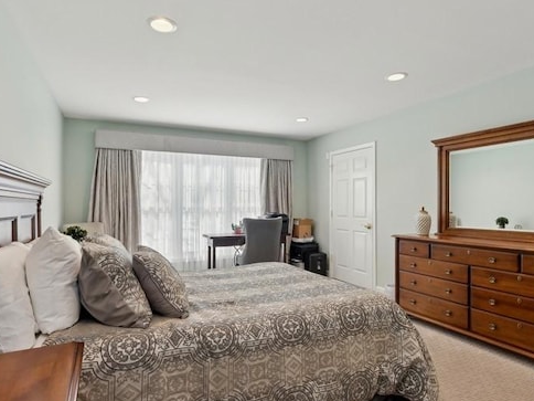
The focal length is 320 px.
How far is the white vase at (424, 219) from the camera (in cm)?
349.6
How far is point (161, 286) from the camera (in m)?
1.653
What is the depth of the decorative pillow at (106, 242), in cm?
247.3
